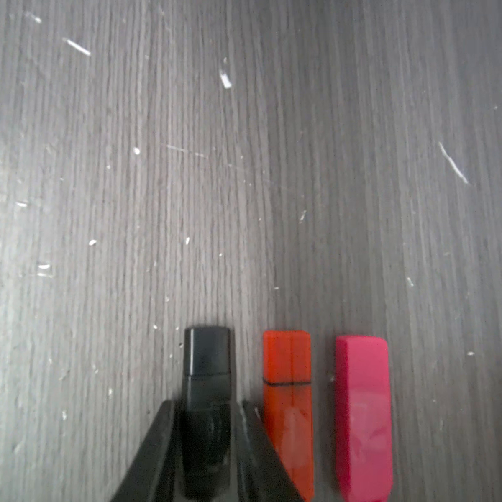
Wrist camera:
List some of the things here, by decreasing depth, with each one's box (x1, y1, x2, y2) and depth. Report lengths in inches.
1. pink eraser: [334, 336, 393, 502]; 4.0 in
2. red usb flash drive: [263, 331, 314, 502]; 3.9 in

